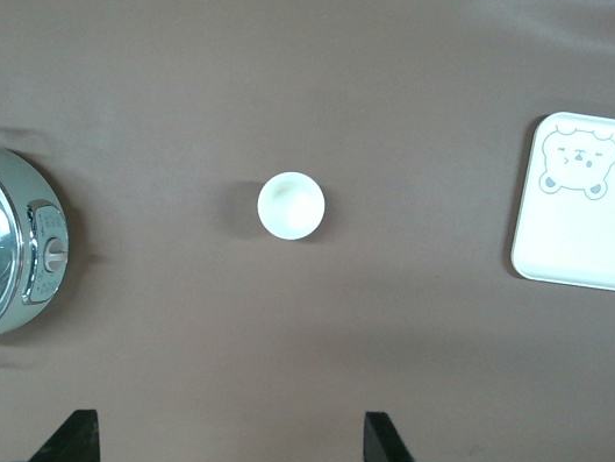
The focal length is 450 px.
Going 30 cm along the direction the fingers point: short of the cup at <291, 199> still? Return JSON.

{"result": true}

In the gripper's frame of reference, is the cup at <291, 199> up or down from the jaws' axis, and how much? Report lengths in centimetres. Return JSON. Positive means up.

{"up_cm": 10.8}

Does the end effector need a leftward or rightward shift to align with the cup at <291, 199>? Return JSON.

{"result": "right"}

